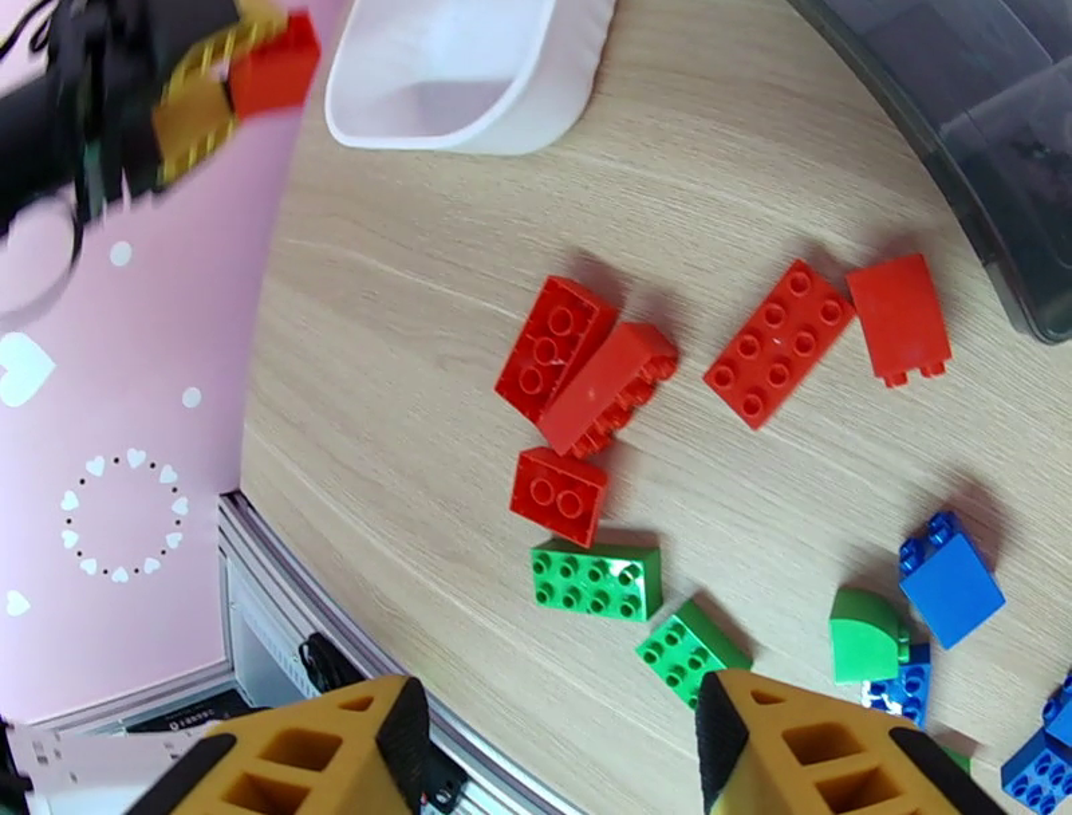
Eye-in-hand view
[request] If the green lego at (605, 581) were turned to face the red lego at (791, 333), would it be facing to the left or right in the photo?
[reply] Right.
[request] Which is nearer the right edge of the frame, the green lego at (605, 581) or the red lego at (791, 333)?
[reply] The red lego.
[request] In a per-half count of items, which half's total, right or left, does the blue lego at (946, 581) not add to?
[reply] Left.
